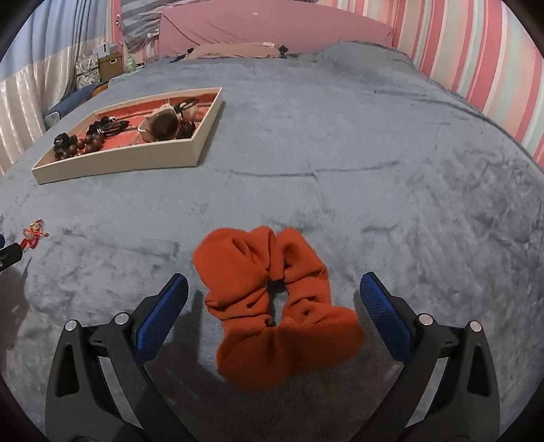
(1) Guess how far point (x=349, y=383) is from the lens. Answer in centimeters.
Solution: 9.0 cm
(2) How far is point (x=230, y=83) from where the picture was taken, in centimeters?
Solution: 49.8 cm
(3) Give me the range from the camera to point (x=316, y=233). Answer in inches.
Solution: 6.6 in
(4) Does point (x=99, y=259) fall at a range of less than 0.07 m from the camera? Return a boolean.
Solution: False
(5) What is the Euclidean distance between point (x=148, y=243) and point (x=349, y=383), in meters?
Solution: 0.177 m
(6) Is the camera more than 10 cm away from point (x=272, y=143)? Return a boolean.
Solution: True
